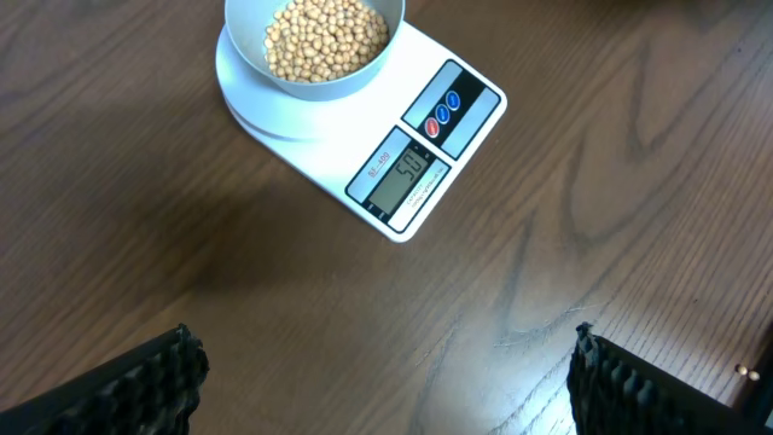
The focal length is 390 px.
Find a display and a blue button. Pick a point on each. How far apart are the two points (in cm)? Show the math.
Display: at (408, 168), depth ≈ 30.4 cm
Blue button: at (441, 110), depth ≈ 31.3 cm
Offset in the image plane ≈ 5.4 cm
Depth offset = 31.3 - 30.4 = 0.9 cm
Distance = sqrt(offset in the image plane^2 + depth offset^2) = sqrt(5.4^2 + 0.9^2) = 5.5 cm
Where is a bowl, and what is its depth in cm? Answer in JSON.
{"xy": [326, 92], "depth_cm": 26.7}
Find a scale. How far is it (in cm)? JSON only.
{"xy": [382, 144], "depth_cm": 30.4}
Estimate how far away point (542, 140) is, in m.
0.33
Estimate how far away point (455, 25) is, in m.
0.35
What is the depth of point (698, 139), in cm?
32.8
